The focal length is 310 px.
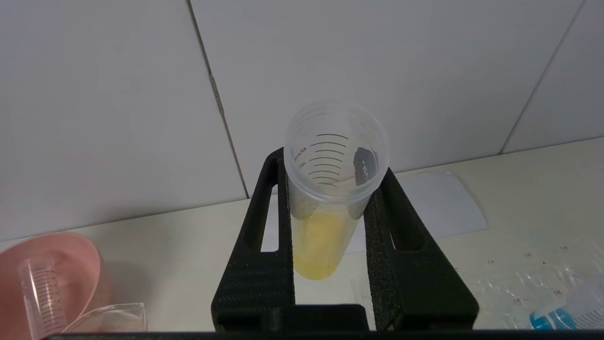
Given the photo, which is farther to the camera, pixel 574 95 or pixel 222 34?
pixel 574 95

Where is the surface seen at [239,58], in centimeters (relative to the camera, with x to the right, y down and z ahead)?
(-6.1, -11.1, 30.8)

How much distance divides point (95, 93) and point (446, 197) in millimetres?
448

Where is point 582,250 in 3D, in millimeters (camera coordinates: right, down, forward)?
(342, 99, 364)

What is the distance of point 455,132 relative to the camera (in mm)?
435

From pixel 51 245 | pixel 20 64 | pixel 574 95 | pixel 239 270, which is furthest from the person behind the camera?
pixel 574 95

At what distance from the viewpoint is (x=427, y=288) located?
0.221ft

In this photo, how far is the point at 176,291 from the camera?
365 mm

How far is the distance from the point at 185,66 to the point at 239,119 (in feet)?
0.276

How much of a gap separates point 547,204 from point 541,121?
0.125 m

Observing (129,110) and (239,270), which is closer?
(239,270)

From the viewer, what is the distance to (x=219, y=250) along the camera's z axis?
40.1 cm

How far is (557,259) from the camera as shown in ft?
1.173

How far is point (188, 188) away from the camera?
0.424 metres

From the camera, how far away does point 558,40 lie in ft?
1.159

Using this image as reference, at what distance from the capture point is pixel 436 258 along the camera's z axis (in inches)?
2.92

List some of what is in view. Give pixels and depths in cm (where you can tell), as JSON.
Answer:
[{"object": "yellow tube", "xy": [325, 203]}, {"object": "empty-looking graduated tube", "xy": [42, 294], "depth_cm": 31.8}]

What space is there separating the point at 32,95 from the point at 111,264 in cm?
22.3
